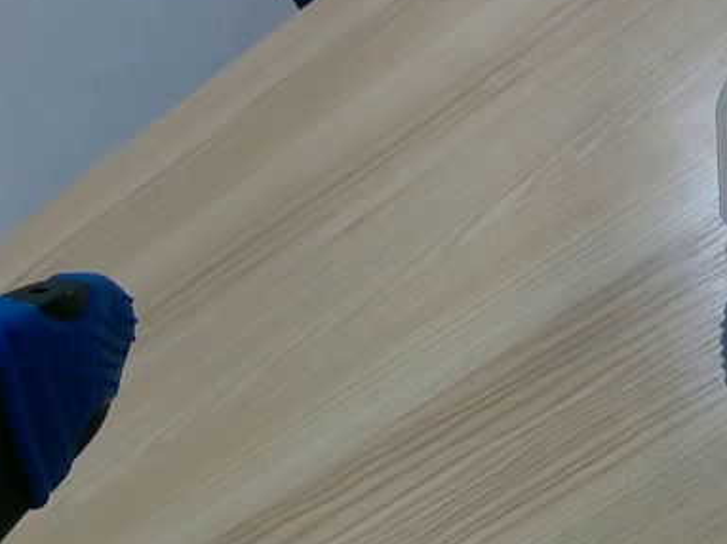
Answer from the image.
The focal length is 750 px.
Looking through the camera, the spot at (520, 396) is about 37 centimetres away.
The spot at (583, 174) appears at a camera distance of 41 centimetres.
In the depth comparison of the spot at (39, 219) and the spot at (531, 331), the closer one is the spot at (531, 331).
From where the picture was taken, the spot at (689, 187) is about 38 centimetres away.
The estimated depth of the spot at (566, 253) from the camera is 39 centimetres.
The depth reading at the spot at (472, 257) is 42 centimetres.
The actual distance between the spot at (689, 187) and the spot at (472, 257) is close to 12 centimetres.
